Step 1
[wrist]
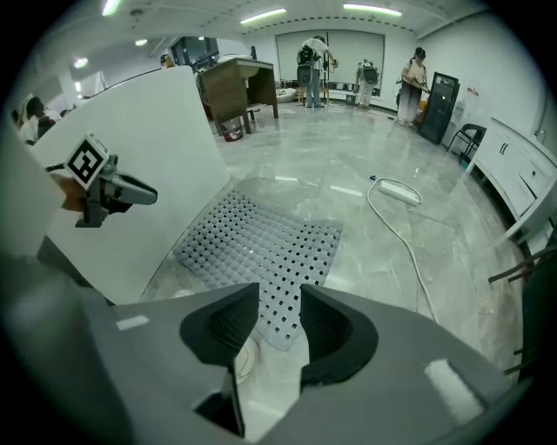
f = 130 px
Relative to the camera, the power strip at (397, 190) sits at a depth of 46 centimetres.
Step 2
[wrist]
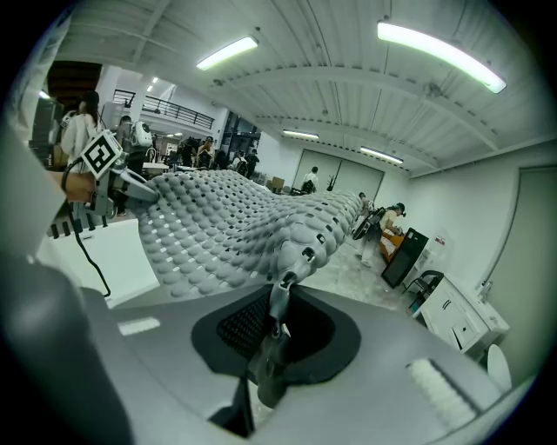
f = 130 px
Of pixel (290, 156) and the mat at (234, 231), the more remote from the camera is pixel (290, 156).
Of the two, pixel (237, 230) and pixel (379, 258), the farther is pixel (379, 258).
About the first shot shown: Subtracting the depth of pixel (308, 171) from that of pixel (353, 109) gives 155 centimetres.
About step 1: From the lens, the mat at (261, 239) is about 42 centimetres away.
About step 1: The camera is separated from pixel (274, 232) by 43 centimetres.
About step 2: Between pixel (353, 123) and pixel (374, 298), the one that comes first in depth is pixel (374, 298).
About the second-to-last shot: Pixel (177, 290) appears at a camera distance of 32 centimetres.
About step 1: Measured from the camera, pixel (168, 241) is 41 centimetres away.
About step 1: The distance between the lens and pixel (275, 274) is 34 centimetres.
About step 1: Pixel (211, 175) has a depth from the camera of 54 centimetres.
